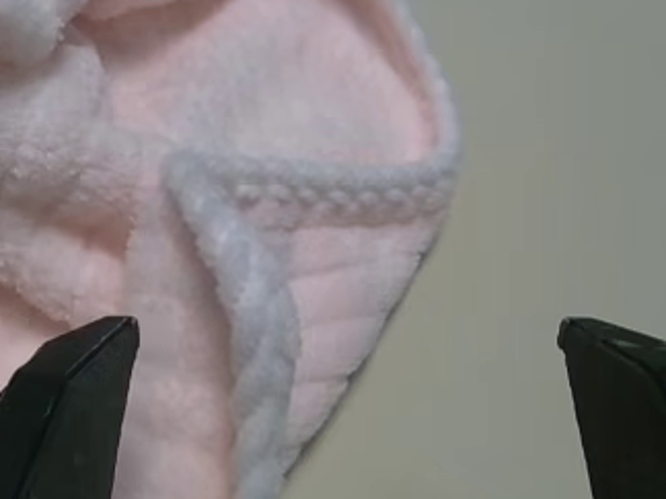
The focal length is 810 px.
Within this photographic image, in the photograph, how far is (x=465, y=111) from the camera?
269mm

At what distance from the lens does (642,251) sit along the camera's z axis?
278mm

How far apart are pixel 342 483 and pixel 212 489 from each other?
0.112ft

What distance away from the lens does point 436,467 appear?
0.656 feet

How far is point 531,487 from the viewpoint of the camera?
0.21 m

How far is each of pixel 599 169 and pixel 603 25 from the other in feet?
0.26

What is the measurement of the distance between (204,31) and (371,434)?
0.420 feet

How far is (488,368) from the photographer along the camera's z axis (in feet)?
0.73

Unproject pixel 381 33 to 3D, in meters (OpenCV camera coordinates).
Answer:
(0.016, -0.072, 0.276)

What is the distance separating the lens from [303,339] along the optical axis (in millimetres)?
200

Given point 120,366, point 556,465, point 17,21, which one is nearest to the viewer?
point 120,366

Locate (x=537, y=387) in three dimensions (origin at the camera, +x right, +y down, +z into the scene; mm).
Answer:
(56, 38, 226)

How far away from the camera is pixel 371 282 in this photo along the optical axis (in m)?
0.22

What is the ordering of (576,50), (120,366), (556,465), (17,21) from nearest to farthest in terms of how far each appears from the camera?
(120,366) → (17,21) → (556,465) → (576,50)

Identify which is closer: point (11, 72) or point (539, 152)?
point (11, 72)

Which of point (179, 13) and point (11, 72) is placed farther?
point (179, 13)

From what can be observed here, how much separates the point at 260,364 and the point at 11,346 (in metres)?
0.06

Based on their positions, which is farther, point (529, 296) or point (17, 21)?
point (529, 296)

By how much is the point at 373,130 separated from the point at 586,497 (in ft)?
0.40

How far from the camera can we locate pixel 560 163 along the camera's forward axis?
27.8 cm

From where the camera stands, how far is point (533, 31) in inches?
12.20

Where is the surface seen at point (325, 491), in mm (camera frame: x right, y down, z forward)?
(-2, 56, 185)
